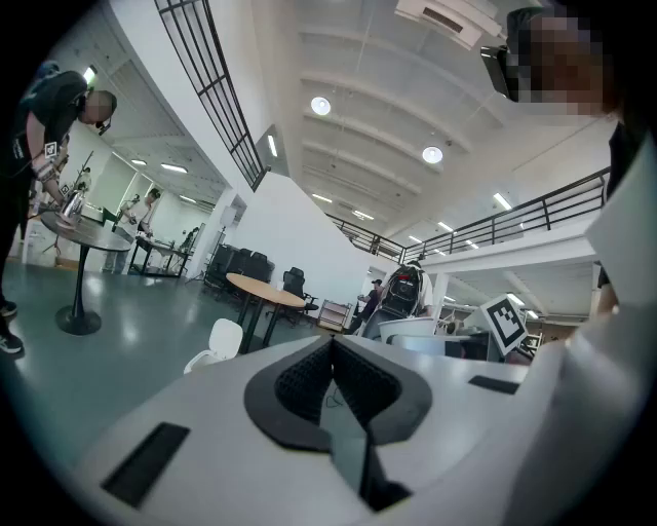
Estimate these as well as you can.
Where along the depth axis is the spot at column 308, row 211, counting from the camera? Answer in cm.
Estimated at 416 centimetres.

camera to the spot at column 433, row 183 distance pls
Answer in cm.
505 centimetres or so.

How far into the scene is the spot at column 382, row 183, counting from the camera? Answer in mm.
It's about 6171 millimetres away.

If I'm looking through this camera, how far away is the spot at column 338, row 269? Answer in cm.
The camera is 410 centimetres from the spot at column 338, row 269.

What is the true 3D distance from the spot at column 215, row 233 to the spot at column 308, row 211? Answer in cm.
It comes to 246 centimetres.

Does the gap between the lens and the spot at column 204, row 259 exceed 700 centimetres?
No

